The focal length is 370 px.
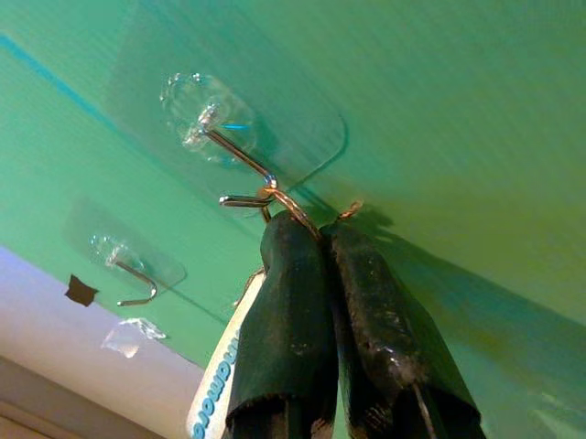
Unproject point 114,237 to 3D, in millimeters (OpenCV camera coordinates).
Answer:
(-96, 12, 200)

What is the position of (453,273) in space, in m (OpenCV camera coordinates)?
(0.048, 0.017, 0.110)

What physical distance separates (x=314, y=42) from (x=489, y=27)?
35 millimetres

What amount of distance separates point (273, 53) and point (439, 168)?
0.048 metres

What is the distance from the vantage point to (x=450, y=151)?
8.6cm

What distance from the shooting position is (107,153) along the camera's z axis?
0.466ft

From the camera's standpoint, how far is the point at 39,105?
13.7cm

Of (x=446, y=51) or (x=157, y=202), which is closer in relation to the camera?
(x=446, y=51)

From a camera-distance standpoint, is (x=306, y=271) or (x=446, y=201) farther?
(x=446, y=201)

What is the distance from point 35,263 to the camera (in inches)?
11.22

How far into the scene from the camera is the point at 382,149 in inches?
3.61

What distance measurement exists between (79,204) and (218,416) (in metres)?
0.134

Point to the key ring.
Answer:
(285, 202)

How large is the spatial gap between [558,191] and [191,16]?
0.305 ft

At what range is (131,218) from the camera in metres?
0.176

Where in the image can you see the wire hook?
(240, 155)

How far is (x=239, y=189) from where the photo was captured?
11.9cm

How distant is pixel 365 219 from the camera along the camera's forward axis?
10.9 centimetres

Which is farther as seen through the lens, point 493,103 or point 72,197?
point 72,197
